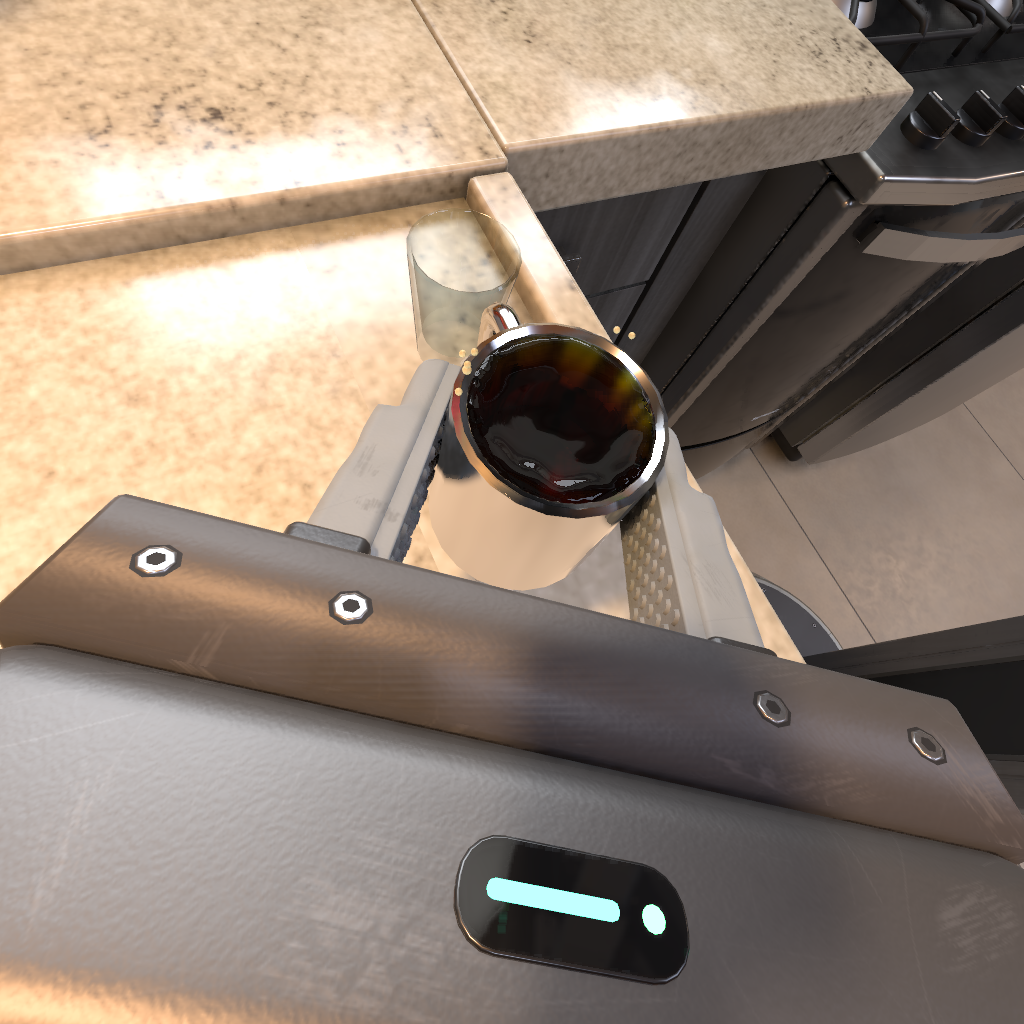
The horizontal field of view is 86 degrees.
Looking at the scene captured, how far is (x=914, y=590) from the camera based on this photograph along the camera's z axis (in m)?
1.40

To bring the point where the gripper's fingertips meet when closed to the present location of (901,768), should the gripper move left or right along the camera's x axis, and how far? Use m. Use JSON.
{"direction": "right", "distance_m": 0.037}

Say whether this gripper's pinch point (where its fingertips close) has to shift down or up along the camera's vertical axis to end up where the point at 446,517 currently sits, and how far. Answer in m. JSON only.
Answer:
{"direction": "down", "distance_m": 0.026}

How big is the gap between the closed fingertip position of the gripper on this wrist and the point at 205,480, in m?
0.15

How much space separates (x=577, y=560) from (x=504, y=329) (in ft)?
0.20

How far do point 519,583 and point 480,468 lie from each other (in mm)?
50

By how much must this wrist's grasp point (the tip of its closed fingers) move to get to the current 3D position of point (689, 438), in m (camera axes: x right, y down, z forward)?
(0.311, -0.108, 0.832)

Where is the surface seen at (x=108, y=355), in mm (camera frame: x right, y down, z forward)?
(-174, -67, 236)

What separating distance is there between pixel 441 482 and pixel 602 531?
1.59 inches

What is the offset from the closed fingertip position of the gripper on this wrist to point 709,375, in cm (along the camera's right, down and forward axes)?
(26.5, -16.5, 60.6)

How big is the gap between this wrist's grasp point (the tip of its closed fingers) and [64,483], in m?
0.19

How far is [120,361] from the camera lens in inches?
9.28

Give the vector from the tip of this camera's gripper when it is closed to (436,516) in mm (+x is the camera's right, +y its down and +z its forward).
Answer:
(-29, 25, -3)

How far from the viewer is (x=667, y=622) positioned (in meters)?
0.10

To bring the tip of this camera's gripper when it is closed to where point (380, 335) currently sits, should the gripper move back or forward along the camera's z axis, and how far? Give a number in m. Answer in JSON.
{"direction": "forward", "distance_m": 0.115}

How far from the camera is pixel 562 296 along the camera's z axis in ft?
0.91

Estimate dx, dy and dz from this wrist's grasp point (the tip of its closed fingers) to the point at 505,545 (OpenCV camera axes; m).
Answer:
(-0.010, 0.032, -0.024)

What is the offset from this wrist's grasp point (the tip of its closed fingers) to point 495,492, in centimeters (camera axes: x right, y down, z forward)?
(-1.2, 2.0, -4.3)

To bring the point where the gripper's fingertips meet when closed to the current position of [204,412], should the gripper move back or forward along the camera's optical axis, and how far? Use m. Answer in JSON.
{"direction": "forward", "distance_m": 0.084}

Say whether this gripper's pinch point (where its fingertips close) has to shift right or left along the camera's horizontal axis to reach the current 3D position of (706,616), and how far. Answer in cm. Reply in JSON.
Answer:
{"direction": "right", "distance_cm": 2.5}
